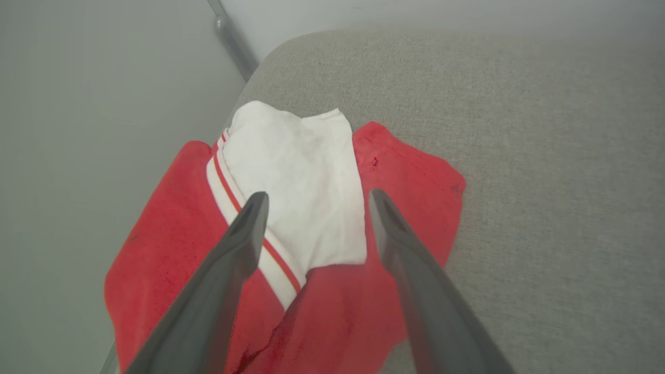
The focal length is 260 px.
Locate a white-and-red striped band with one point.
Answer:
(227, 188)

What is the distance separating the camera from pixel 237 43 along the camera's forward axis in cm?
59.6

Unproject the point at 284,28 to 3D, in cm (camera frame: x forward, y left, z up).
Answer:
(55.1, 10.1, 32.7)

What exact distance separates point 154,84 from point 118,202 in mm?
210

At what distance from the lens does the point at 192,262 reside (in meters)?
0.148

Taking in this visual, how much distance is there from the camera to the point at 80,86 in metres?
0.339

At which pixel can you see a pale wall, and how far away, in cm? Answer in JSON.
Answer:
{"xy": [78, 104], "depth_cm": 34.1}

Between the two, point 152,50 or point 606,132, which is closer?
point 606,132

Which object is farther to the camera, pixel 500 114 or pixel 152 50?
pixel 152 50

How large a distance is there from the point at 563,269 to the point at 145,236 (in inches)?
10.54

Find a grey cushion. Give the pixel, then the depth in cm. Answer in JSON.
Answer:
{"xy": [546, 156], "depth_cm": 18.4}

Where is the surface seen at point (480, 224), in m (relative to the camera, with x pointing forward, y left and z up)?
(0.171, -0.102, -0.032)

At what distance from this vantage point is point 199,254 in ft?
0.492

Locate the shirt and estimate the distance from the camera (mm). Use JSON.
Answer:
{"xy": [415, 197], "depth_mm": 170}

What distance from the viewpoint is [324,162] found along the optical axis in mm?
198

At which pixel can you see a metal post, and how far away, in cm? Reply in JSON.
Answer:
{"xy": [234, 38], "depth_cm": 58.5}

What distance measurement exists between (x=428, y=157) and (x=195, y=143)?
7.98 inches

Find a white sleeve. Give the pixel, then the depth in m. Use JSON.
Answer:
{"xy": [295, 182], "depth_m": 0.180}

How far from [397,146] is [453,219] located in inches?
2.55

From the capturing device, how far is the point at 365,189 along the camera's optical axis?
18.1cm

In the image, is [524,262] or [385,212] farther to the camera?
[524,262]

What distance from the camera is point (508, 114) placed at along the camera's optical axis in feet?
0.676

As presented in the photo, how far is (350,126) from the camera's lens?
0.751ft
